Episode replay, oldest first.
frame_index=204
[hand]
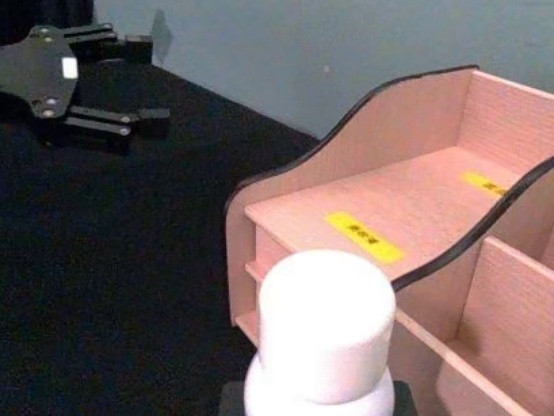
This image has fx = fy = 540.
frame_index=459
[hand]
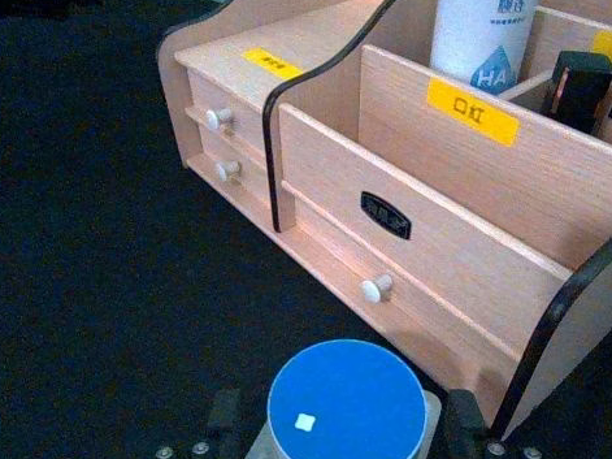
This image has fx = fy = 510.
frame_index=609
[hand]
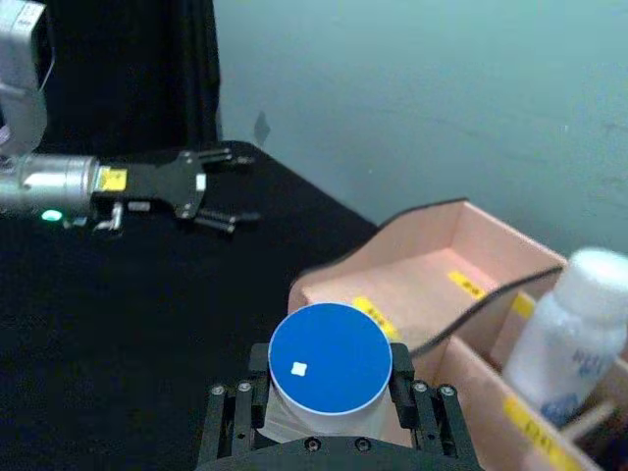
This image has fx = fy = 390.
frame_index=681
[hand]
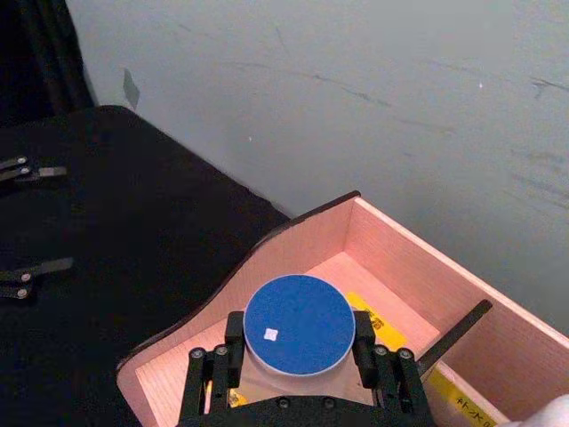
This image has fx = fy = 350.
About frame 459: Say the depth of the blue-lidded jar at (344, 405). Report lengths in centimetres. about 16.8 cm
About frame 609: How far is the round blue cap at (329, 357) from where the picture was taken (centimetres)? about 14.6 cm
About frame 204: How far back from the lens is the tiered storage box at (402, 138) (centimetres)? about 34.0 cm
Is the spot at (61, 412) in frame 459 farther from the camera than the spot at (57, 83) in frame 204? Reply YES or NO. NO
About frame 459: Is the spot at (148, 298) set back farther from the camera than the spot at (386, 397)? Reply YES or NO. YES
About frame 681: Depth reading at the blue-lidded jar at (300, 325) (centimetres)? about 14.4 cm
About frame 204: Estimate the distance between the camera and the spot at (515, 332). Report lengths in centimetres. about 22.8 cm
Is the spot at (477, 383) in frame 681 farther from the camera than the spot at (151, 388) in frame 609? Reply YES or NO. NO
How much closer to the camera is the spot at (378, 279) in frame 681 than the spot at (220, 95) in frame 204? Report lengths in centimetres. 44.8 cm
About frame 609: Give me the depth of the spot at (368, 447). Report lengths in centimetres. about 10.2 cm
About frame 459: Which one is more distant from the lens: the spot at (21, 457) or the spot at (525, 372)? the spot at (21, 457)
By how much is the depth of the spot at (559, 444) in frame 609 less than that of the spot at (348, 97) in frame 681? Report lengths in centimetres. 10.4 cm
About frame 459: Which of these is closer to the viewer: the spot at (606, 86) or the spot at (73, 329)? the spot at (606, 86)
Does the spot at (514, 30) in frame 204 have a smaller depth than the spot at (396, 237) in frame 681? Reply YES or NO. NO
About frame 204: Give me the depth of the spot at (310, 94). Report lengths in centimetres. about 58.6 cm
